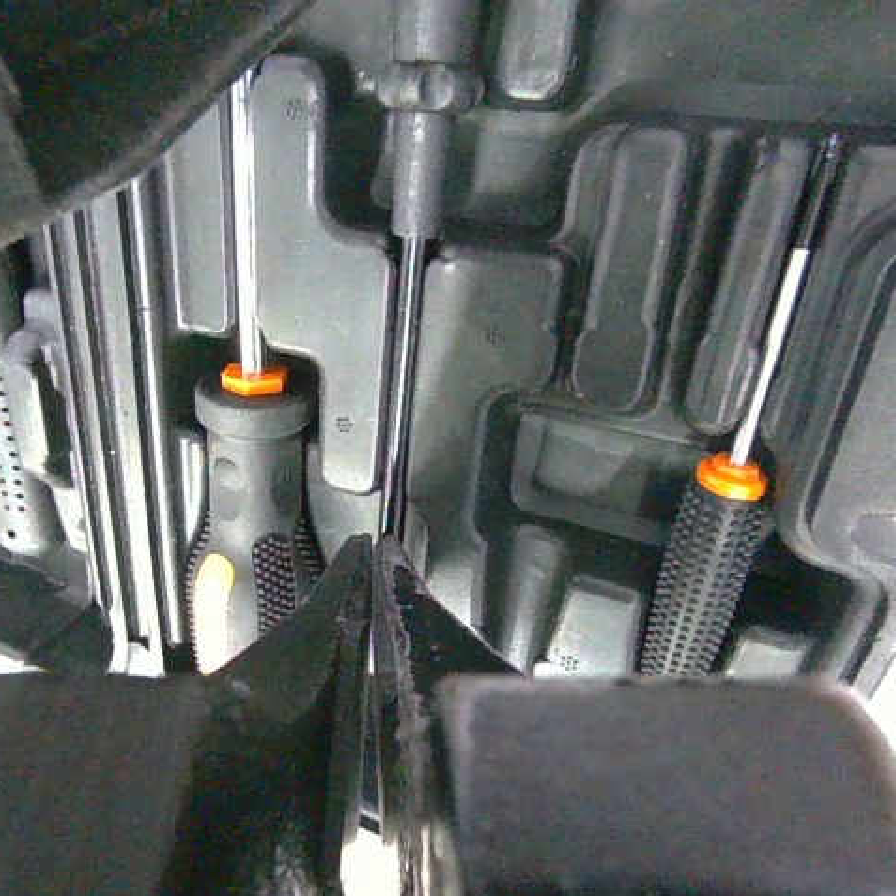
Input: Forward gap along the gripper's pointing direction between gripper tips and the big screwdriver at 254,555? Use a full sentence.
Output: To be level with the big screwdriver at 254,555, the gripper must still advance 0.7 cm.
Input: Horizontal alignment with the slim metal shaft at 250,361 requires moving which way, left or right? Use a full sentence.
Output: To grasp the slim metal shaft at 250,361, the jaws have to slide left.
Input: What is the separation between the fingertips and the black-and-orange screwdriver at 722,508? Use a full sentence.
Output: The black-and-orange screwdriver at 722,508 lies roughly 6.6 cm from the fingertips.
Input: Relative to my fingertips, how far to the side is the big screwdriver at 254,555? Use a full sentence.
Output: The lateral shift required before the jaws line up with the big screwdriver at 254,555 is 2.7 cm left.
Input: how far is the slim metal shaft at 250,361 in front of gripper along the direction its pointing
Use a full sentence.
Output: In the gripper's forward direction, the gap from the tips to the slim metal shaft at 250,361 measures 3.0 cm.
